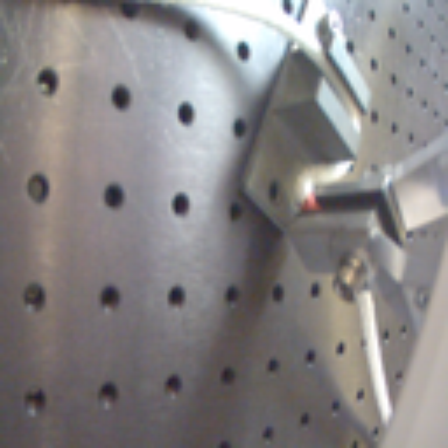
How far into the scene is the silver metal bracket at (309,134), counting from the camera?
148 millimeters
